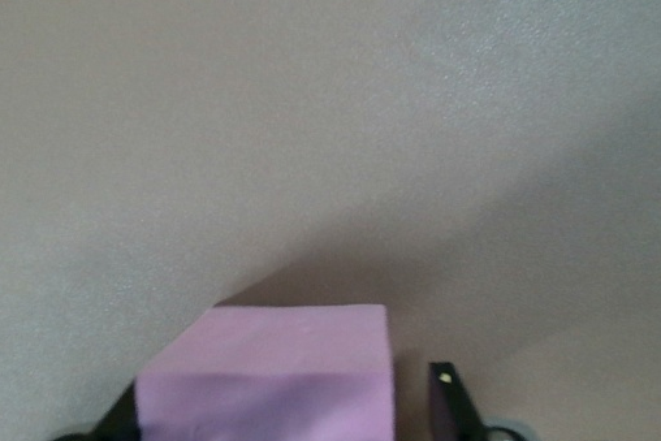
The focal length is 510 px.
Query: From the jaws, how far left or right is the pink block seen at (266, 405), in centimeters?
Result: 0.6 cm to the left.
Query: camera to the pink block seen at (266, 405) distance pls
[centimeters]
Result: Approximately 12.0 cm.
